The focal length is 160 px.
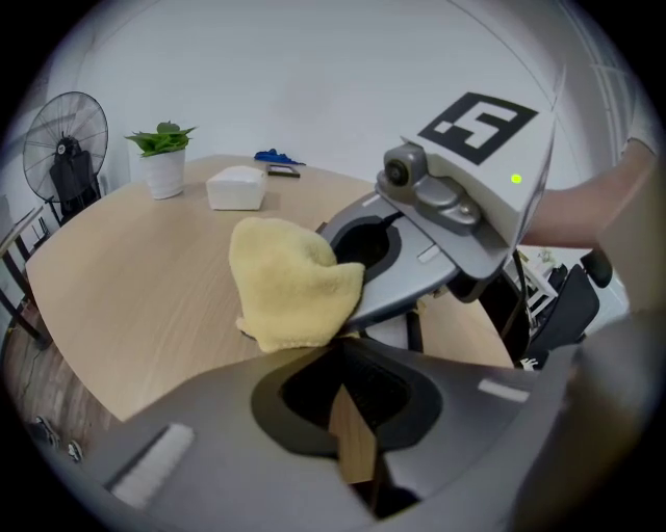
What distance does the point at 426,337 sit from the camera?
0.485 feet

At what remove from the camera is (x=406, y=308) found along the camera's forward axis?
10.2 cm

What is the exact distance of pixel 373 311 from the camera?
3.82 inches

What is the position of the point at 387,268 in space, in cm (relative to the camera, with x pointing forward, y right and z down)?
(10.2, 3.5, 0.2)

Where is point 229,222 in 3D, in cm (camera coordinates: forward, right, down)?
(21.3, -16.4, -6.6)

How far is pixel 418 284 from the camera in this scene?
3.57 inches

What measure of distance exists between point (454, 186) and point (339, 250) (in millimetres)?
97

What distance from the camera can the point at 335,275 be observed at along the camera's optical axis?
94 millimetres

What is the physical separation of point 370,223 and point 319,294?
69 millimetres

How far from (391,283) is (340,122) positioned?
0.903 m

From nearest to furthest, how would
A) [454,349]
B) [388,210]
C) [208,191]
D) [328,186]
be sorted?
[388,210], [454,349], [208,191], [328,186]

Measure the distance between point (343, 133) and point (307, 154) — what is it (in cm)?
22.0

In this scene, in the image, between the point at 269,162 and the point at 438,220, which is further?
the point at 269,162

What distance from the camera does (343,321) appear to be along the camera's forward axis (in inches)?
3.84

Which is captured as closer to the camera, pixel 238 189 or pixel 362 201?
pixel 362 201

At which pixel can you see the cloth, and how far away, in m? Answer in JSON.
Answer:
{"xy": [286, 286], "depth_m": 0.083}

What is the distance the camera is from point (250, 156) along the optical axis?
0.717 metres

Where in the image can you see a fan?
(68, 157)

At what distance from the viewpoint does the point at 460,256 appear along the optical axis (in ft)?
0.268
